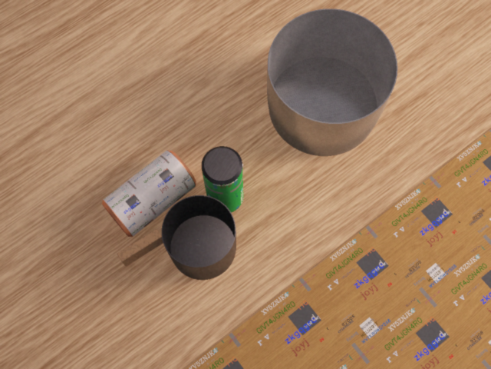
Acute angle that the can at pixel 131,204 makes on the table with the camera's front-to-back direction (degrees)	50 degrees
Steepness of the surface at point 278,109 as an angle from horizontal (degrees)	89 degrees
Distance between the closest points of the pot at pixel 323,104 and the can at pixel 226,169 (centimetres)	9 cm
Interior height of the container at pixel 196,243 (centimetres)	9 cm
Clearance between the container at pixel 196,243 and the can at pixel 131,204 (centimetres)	2 cm
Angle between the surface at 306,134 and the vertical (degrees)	1 degree
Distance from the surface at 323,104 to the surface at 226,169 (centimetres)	25 cm
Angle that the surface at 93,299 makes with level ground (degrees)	0 degrees
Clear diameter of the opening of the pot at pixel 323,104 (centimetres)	17 cm
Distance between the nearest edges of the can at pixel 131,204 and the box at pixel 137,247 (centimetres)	1 cm
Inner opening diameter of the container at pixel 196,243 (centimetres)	9 cm
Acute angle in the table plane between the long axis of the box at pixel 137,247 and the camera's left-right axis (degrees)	33 degrees
